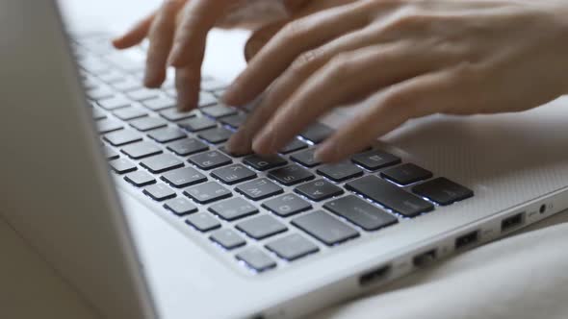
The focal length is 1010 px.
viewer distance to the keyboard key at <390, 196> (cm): 41.5
